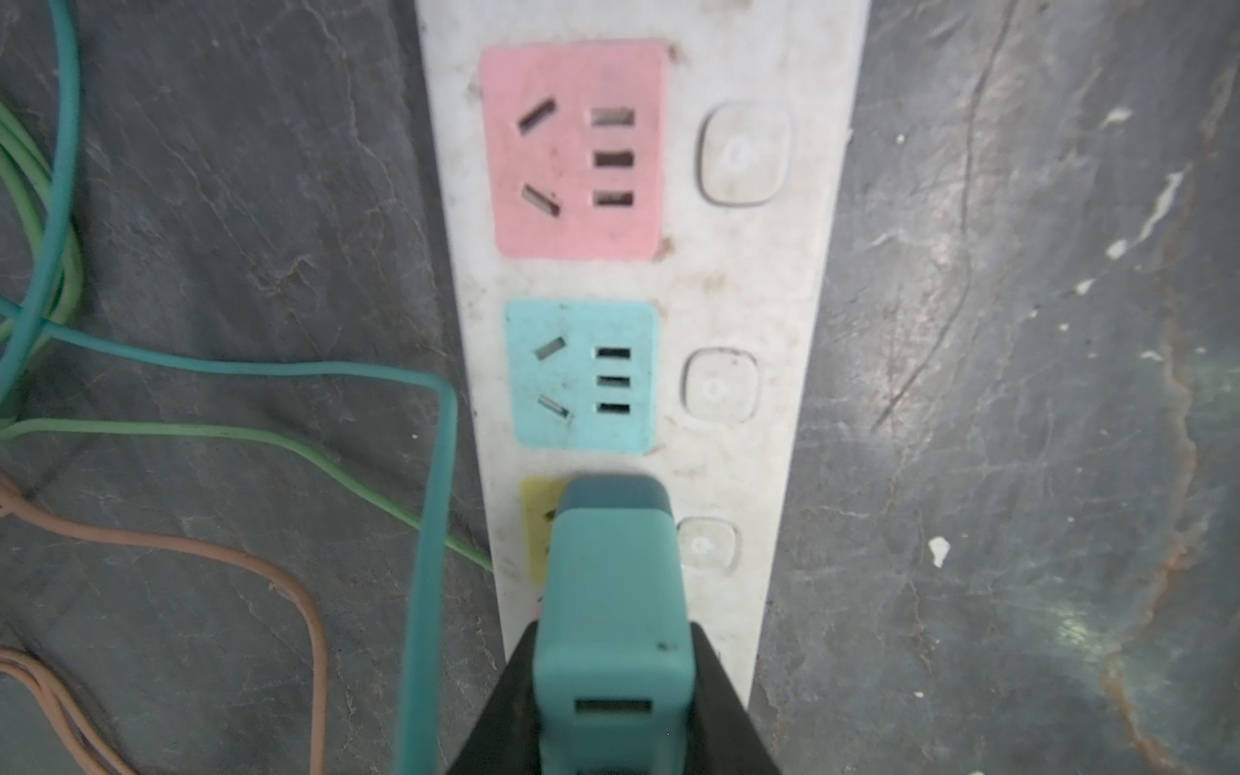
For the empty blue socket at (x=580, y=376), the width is 0.034 metres.
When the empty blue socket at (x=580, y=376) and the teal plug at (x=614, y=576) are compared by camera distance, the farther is the empty blue socket.
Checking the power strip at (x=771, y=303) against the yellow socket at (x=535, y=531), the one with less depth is the power strip.
